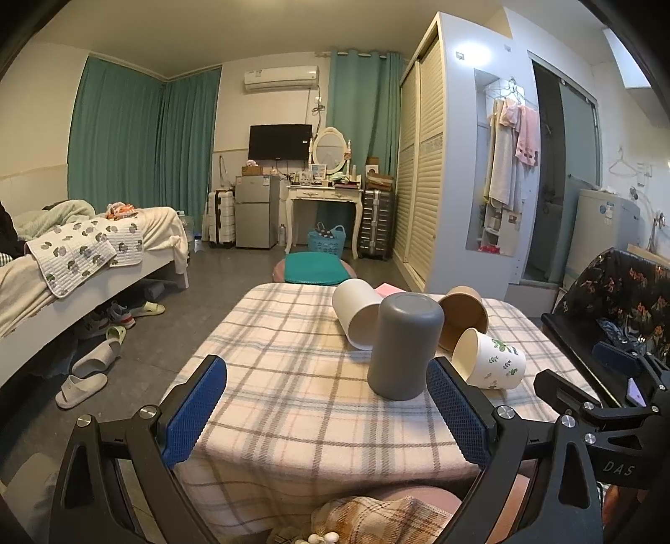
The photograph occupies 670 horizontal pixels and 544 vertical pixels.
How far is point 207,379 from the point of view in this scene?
87mm

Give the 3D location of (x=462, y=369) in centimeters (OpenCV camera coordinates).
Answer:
(16.6, 10.1, 27.1)

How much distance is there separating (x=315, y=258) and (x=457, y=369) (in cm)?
66.2

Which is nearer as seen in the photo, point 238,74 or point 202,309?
point 202,309

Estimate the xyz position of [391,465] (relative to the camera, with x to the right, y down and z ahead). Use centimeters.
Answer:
(5.6, 15.3, 17.6)

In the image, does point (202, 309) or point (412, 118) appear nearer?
point (202, 309)

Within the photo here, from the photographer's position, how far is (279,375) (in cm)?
28.4

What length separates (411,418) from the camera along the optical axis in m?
0.227

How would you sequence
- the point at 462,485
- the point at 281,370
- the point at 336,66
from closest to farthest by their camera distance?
the point at 462,485, the point at 281,370, the point at 336,66

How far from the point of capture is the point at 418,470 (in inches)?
6.68

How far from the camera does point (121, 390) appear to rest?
0.732 meters

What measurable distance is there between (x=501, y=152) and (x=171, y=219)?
2.054 meters

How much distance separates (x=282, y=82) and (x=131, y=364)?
121.51 inches

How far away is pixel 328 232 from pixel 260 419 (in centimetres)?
214.1

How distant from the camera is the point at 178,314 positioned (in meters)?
1.360

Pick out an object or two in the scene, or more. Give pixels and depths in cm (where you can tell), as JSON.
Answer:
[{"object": "green cushion", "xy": [316, 270], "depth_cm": 76.8}, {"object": "grey cup", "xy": [405, 345], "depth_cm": 23.1}, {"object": "bed", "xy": [84, 260]}, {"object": "brown paper cup", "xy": [463, 316], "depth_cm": 34.5}, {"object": "white cup", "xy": [356, 312], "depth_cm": 31.7}, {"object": "plaid-covered table", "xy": [293, 398], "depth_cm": 25.2}]

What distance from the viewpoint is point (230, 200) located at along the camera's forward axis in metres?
2.586

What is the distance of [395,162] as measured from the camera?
259.7 centimetres
